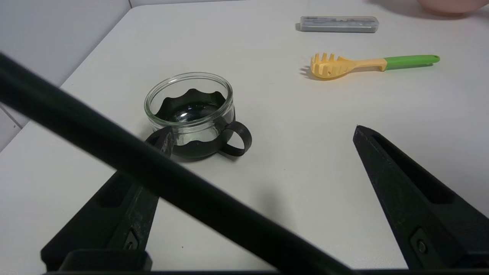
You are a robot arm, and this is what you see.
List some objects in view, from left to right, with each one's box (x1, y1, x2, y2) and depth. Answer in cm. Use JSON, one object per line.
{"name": "glass cup", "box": [144, 72, 252, 158], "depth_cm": 24.7}
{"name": "clear plastic case", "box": [300, 16, 379, 33], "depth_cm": 40.2}
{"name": "yellow green pasta spoon", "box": [311, 53, 440, 78], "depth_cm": 29.8}

